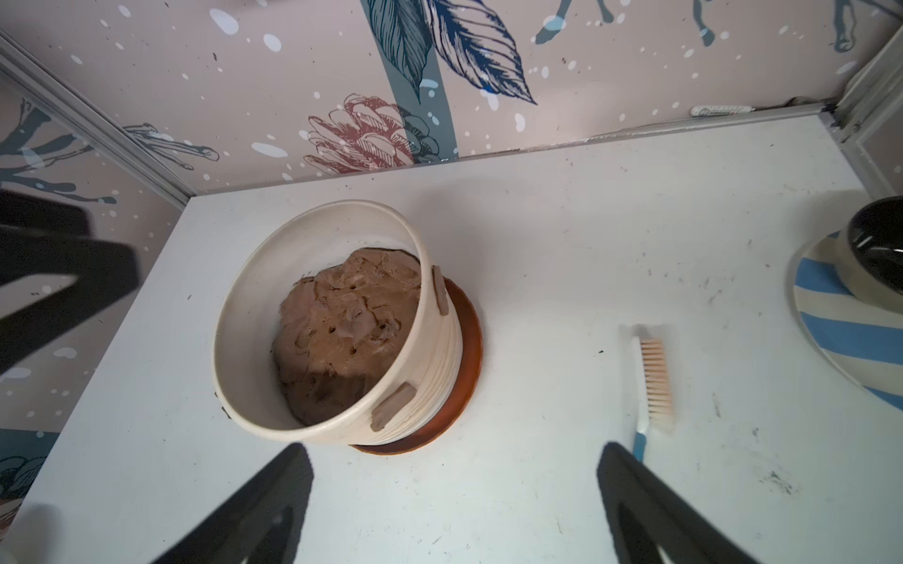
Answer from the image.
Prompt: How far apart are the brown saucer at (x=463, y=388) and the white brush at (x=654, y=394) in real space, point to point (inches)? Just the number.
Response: 7.5

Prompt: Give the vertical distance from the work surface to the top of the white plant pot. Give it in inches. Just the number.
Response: 6.7

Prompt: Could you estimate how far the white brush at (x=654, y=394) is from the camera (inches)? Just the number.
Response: 12.1

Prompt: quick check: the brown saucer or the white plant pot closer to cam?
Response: white plant pot

